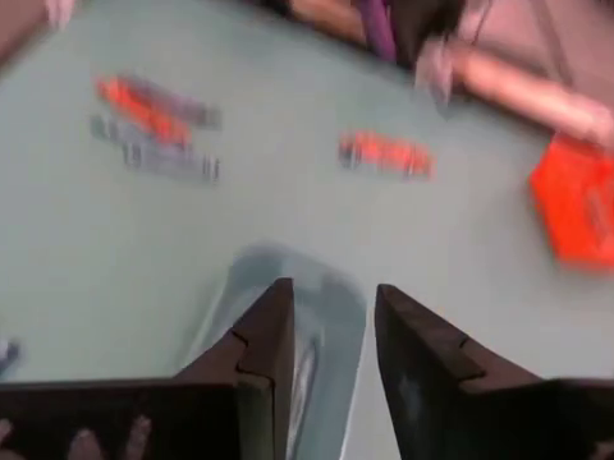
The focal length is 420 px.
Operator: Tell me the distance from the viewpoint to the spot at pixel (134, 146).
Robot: 14.5 inches
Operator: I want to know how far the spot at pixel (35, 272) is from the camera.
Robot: 11.4 inches
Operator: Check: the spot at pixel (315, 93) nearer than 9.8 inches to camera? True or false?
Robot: False
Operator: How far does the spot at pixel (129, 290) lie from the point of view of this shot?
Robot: 12.0 inches
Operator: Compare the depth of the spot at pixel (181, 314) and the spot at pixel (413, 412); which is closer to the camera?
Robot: The spot at pixel (413, 412)
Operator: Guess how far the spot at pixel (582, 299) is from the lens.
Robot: 17.7 inches
